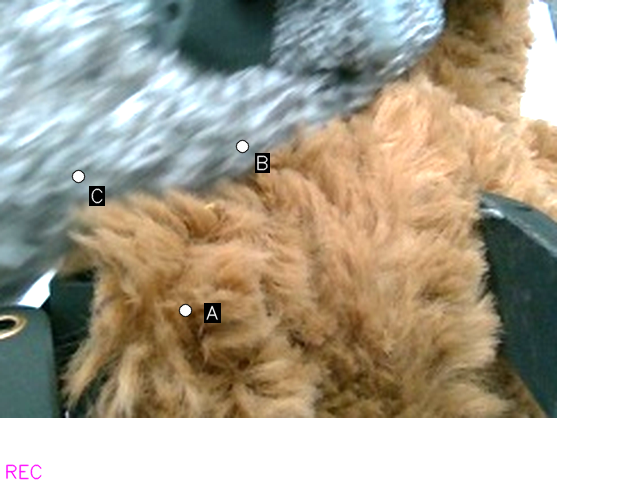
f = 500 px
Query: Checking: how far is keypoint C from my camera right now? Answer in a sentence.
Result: The picture puts keypoint C at a depth of 0.093 meters.
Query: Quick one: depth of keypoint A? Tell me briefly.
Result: Keypoint A is at a depth of 0.078 meters.
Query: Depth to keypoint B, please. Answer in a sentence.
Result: In this image, the depth of keypoint B is roughly 0.104 meters.
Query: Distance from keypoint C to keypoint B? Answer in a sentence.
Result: Measured in 3D, the distance from keypoint B to keypoint C is 0.033 meters.
